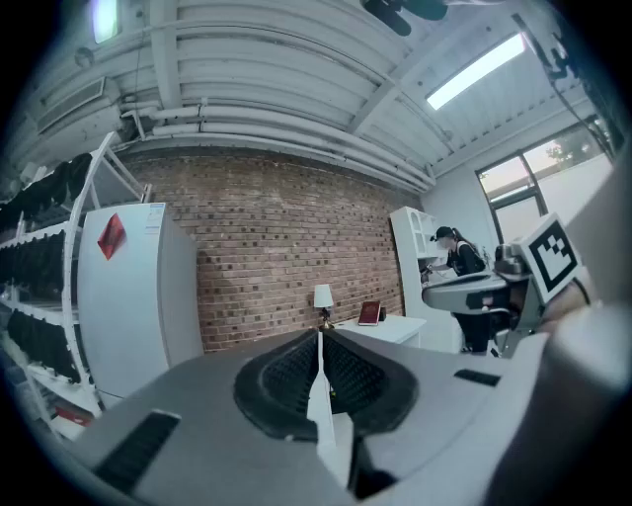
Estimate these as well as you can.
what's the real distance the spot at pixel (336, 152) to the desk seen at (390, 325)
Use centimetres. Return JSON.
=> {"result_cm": 179.0}
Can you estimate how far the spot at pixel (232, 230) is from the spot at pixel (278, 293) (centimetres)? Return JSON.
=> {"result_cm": 61.6}
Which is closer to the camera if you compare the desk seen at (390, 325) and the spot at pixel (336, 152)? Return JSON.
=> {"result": "desk seen at (390, 325)"}
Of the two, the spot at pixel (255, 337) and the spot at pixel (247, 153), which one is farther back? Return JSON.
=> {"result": "spot at pixel (247, 153)"}
